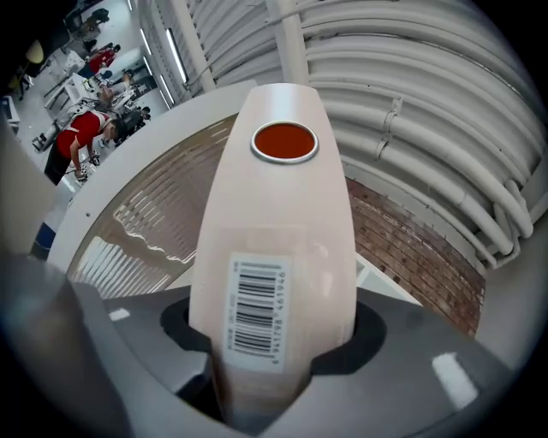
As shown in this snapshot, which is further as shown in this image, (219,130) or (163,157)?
(219,130)

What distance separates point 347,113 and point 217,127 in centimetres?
69.7

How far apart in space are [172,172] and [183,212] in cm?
7.3

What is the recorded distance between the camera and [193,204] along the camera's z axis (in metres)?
0.205

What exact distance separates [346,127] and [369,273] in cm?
74.4

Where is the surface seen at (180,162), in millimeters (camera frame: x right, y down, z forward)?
(-141, -80, 158)

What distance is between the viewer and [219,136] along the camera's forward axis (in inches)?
7.00

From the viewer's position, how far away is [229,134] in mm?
185

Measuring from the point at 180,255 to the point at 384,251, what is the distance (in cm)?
78.2

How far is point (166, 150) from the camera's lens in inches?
5.41

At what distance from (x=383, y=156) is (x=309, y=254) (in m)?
0.771

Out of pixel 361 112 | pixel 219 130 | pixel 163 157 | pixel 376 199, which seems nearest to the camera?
pixel 163 157

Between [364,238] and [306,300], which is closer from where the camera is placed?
[306,300]

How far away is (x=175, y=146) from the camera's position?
0.468 ft

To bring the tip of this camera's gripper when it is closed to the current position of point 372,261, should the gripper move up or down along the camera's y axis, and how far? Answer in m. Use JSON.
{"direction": "down", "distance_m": 0.156}

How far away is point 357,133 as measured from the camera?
1.852 ft

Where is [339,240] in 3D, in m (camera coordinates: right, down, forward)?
(0.028, 0.011, 0.053)

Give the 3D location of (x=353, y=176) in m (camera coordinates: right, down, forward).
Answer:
(0.540, -0.273, 0.800)

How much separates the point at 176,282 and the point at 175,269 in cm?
5.0

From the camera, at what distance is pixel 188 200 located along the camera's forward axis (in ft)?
0.643

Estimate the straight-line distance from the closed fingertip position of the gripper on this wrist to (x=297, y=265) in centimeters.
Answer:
6.8

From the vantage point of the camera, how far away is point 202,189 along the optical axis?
204 millimetres

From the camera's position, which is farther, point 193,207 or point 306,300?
point 193,207

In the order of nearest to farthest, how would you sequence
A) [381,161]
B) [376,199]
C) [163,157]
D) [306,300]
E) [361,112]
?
1. [306,300]
2. [163,157]
3. [361,112]
4. [381,161]
5. [376,199]

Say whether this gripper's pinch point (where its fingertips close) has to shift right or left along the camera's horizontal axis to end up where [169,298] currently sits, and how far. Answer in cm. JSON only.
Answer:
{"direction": "left", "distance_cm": 5.1}

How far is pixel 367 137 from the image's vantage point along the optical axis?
0.533m

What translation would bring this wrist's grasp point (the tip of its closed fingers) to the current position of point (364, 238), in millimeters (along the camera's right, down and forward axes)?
(448, 58, 457)
